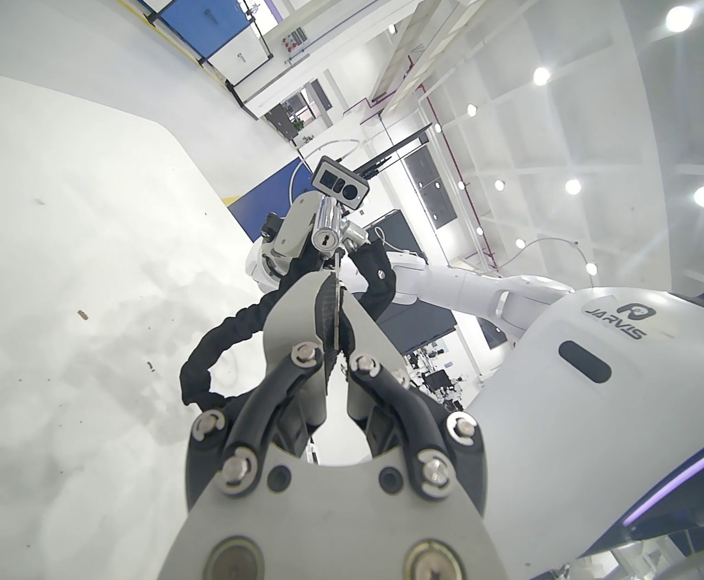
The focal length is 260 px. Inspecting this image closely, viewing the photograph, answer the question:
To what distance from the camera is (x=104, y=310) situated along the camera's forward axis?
0.263 meters

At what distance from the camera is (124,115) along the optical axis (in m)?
0.473

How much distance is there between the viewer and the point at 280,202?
1.147 meters

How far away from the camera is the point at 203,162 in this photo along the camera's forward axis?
231.6 centimetres

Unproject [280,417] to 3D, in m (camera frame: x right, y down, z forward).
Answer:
(-0.016, 0.036, 0.077)

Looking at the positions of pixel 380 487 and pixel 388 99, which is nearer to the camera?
pixel 380 487

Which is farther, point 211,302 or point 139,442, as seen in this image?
point 211,302

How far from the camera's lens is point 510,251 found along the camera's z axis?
6.122 meters

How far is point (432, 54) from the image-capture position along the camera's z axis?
4.612 meters

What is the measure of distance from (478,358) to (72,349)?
21.542 ft

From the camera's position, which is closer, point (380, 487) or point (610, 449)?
point (380, 487)

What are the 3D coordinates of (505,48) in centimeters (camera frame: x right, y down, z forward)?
(259.6, -379.2, 371.3)

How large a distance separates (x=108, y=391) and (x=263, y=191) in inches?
42.23

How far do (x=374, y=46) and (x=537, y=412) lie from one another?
8067 mm

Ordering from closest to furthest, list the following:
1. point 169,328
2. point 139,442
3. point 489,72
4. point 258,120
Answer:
point 139,442
point 169,328
point 489,72
point 258,120

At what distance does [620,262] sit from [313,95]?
678.8cm

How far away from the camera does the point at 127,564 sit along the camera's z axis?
16.7 cm

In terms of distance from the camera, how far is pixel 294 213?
0.230 meters

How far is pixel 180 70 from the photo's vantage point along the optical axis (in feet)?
9.852

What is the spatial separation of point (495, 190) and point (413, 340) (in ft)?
12.818

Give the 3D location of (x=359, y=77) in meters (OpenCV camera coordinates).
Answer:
(0.542, -5.156, 6.036)

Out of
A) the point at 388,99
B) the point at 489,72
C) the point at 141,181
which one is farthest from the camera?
the point at 388,99

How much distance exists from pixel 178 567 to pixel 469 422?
0.074 metres
